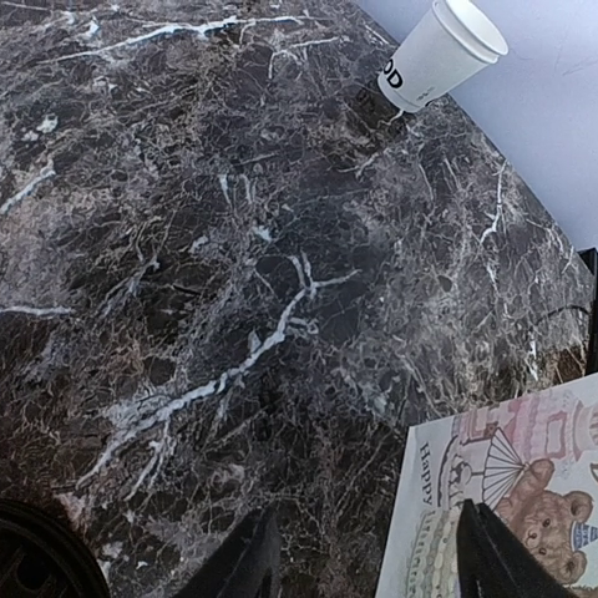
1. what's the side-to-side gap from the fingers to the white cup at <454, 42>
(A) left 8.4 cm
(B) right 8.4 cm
B
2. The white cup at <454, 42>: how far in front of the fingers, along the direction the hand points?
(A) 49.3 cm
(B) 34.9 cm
B
